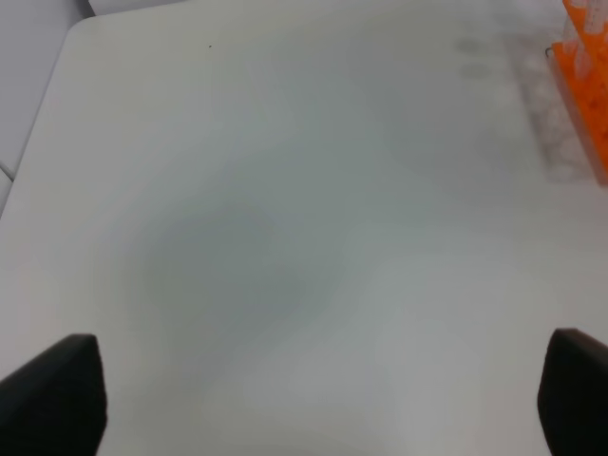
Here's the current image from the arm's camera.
How far does the spot at pixel [307, 396] lie from the point of view of this shot?

The distance between the lens and the spot at pixel [307, 396] is 37.5 cm.

distance from camera to the spot at pixel [74, 125]?

In this image, the depth of the spot at pixel [74, 125] is roughly 57.0 cm.

camera to the spot at pixel [213, 260] distance pls

Along the camera's viewing axis, the spot at pixel [213, 260] is 45.1 cm out.

What's the depth to the spot at pixel [46, 61]?

The depth of the spot at pixel [46, 61] is 62.0 cm.

How far off is the spot at pixel [506, 145] from whoever took this picture?

From where the picture was taken, the spot at pixel [506, 145] is about 50.0 cm away.

Compute the depth of the spot at pixel [221, 181] in camera coordinates.

The camera's distance to the spot at pixel [221, 181] comes out to 50.4 cm.

